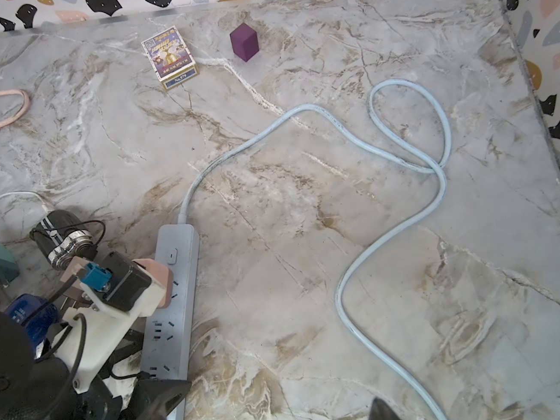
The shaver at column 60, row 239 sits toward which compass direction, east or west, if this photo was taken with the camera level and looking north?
west
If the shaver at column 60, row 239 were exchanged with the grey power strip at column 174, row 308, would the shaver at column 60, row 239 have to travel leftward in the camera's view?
no
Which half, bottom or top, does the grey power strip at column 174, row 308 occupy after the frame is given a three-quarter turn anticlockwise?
top
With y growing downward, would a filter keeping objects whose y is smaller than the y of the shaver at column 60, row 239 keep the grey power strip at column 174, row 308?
no
